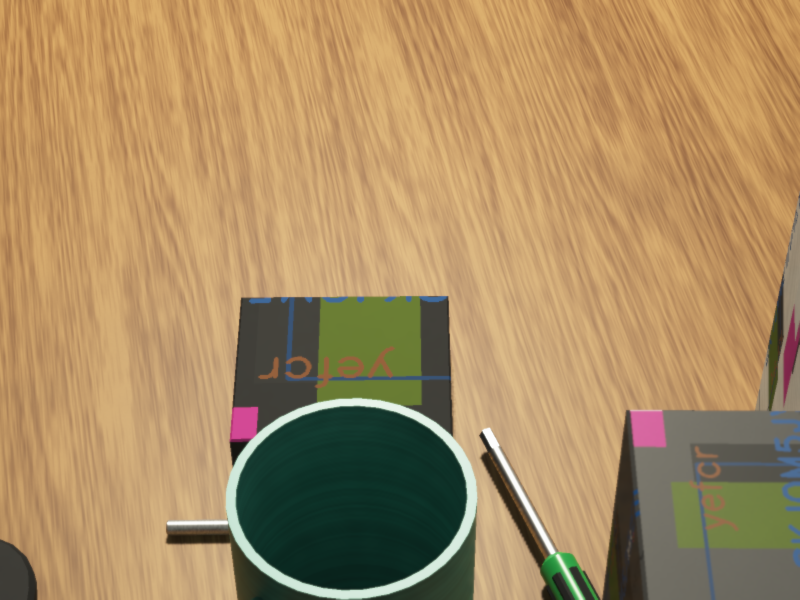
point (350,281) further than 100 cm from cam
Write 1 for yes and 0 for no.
0
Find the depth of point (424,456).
Looks like 59.3 cm.
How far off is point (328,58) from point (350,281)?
Estimated: 15.2 cm.
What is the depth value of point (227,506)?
Roughly 56.0 cm from the viewpoint.
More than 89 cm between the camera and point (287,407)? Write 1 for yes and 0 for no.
0
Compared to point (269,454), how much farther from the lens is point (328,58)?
The gap is 29.6 cm.
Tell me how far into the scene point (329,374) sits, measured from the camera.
Around 70.4 cm.
